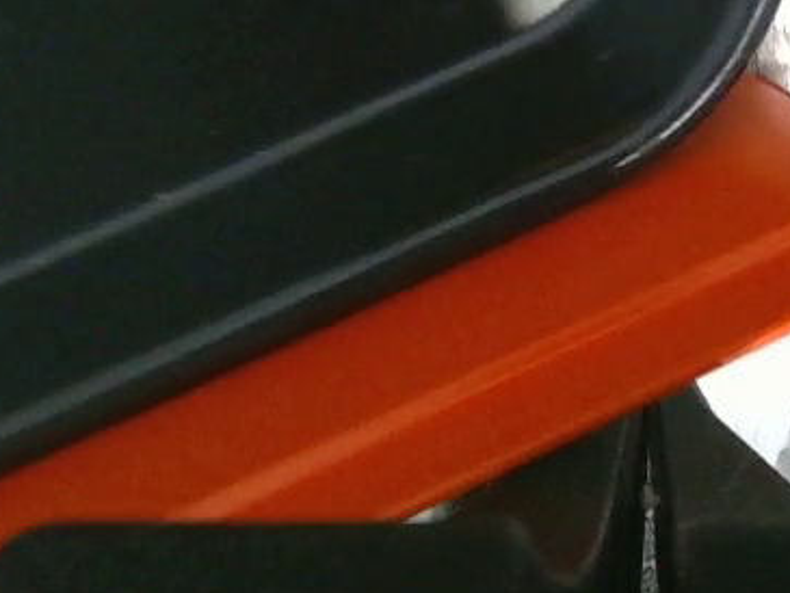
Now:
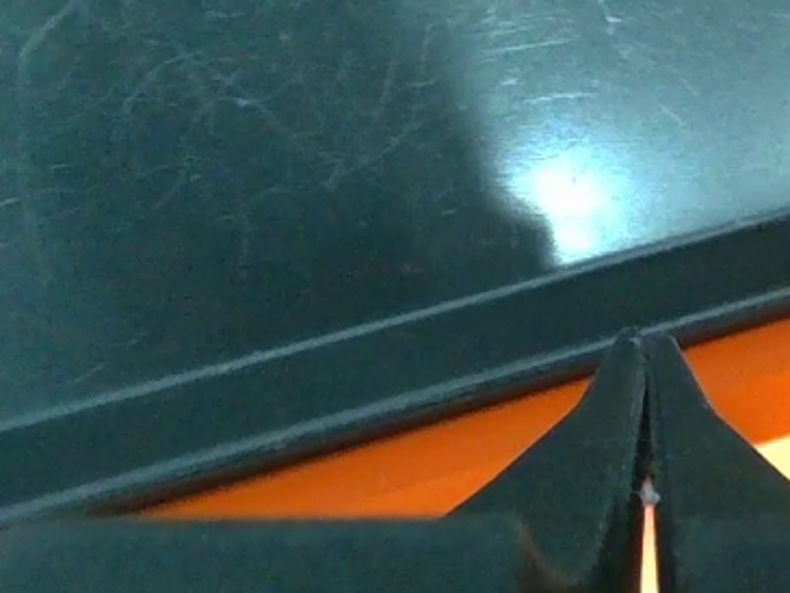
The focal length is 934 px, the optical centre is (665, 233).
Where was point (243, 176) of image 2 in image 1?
out of view
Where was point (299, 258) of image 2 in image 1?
out of view
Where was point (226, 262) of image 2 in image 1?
out of view
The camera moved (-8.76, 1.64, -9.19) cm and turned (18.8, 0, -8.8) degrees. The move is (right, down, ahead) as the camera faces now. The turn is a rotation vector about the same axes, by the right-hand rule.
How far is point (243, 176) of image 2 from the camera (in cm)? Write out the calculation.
Same point in image 1: out of view, so can't triangulate
Estimated depth ≈ 18.8 cm
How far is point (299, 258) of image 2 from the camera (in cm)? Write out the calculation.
Same point in image 1: out of view, so can't triangulate
Estimated depth ≈ 19.3 cm
